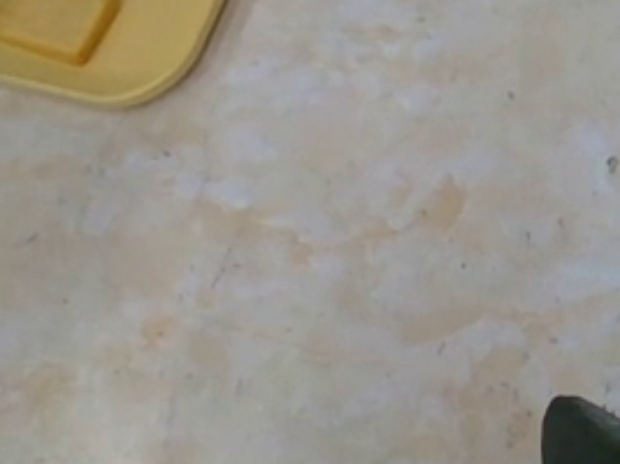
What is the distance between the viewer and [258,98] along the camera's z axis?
39.1 cm

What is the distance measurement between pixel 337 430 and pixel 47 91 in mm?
191

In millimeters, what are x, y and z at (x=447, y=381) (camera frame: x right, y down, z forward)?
(44, 49, 327)

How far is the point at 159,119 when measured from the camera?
0.402 metres

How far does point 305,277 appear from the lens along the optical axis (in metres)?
0.357

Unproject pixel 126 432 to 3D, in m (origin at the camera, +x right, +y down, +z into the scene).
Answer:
(-0.066, 0.072, 0.354)

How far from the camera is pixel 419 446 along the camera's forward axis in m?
0.322

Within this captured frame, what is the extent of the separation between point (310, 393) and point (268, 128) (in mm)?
105

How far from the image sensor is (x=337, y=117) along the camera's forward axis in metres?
0.377

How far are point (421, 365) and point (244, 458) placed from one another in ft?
0.222

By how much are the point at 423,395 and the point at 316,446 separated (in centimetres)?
3.9

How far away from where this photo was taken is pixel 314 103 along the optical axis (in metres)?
0.382

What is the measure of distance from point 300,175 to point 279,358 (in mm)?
70

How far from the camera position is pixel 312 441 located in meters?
0.333

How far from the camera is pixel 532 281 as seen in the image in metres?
0.332

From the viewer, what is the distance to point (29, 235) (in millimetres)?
400

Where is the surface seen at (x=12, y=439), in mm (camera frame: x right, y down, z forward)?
(-111, 78, 367)
